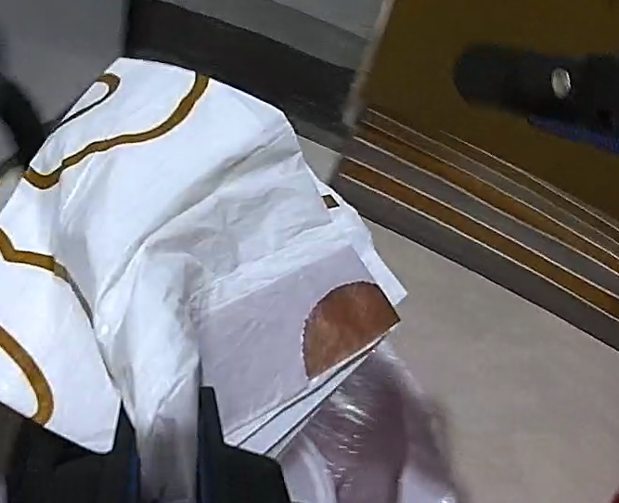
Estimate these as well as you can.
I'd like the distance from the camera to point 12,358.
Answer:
~13.3cm.
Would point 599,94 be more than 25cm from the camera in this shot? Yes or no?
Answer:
No.
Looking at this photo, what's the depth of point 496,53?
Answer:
~15.1cm.
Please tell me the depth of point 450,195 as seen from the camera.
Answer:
~102.2cm.
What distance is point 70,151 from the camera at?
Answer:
~14.7cm.
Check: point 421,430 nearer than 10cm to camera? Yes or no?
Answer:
No.
